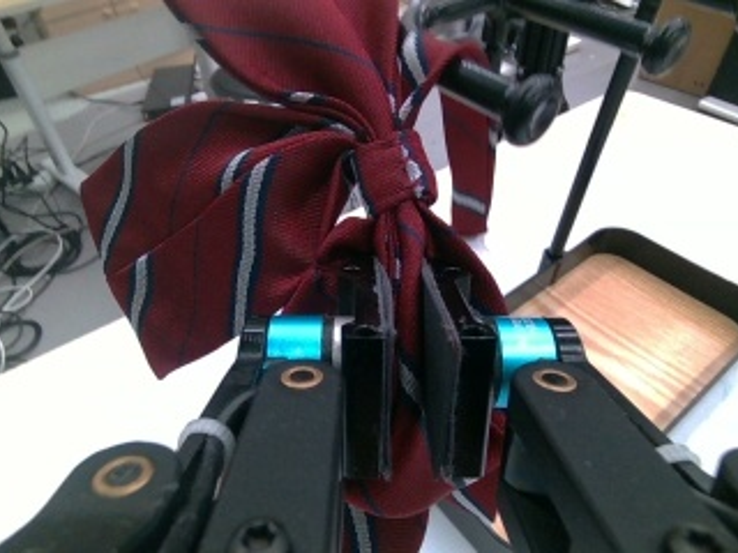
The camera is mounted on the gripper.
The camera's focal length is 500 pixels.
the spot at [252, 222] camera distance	9.7 cm
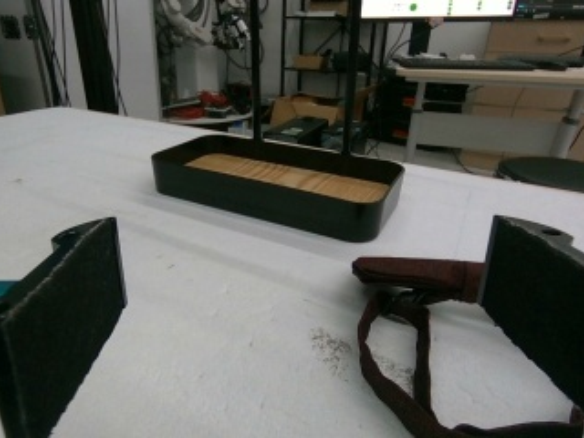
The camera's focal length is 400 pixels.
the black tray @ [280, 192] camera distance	28.0 cm
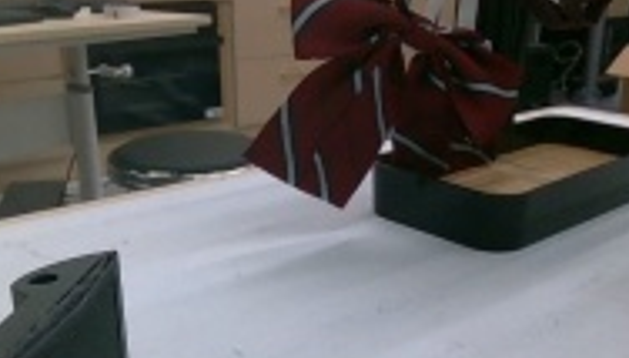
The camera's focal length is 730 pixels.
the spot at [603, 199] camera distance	40.6 cm
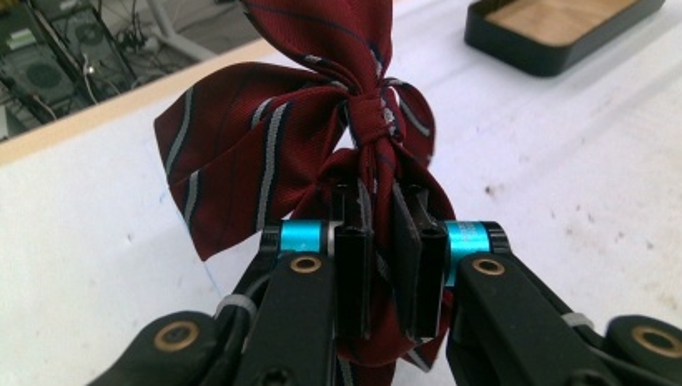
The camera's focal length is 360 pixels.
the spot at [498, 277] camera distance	6.7 cm
